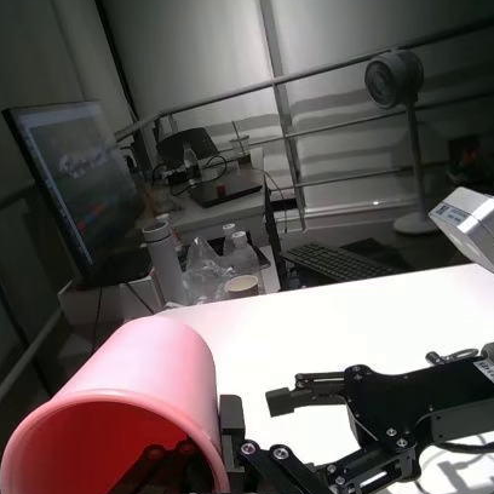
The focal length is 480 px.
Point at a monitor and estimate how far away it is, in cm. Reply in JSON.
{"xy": [67, 143], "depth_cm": 110.3}
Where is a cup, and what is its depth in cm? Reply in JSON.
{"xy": [145, 391], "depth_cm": 13.2}
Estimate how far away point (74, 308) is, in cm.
126.0
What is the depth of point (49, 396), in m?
1.520
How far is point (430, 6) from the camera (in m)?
2.447
